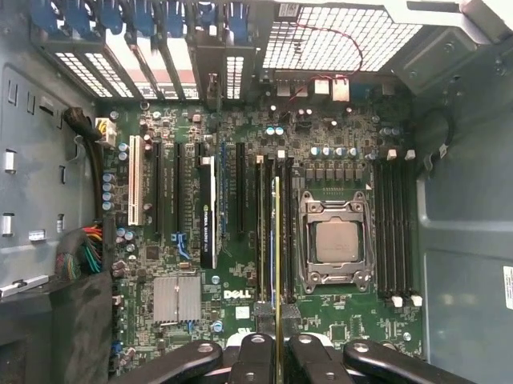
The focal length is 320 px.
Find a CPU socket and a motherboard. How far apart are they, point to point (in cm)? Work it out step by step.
CPU socket: pixel (335, 244), depth ≈ 31.8 cm
Motherboard: pixel (253, 211), depth ≈ 32.1 cm
Gap in the image plane ≈ 8.8 cm
Depth gap = 32.1 - 31.8 = 0.3 cm
Distance = √(gap in the image plane² + depth gap²) = √(8.8² + 0.3²) = 8.8 cm
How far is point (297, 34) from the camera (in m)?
0.240
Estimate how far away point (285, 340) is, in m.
0.121
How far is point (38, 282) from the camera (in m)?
0.212
